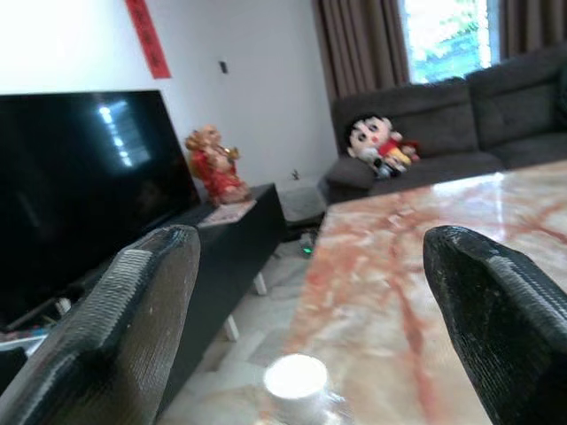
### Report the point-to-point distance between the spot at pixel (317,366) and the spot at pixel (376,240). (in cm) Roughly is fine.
44

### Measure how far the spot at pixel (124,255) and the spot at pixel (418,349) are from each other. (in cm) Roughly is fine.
35

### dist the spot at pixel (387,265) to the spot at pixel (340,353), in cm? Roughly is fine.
19

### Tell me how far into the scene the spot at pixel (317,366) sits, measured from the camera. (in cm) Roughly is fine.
19

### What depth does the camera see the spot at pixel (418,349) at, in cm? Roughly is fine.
35

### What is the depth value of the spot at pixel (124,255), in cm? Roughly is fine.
7

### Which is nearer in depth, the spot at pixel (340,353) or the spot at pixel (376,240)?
spot at pixel (340,353)

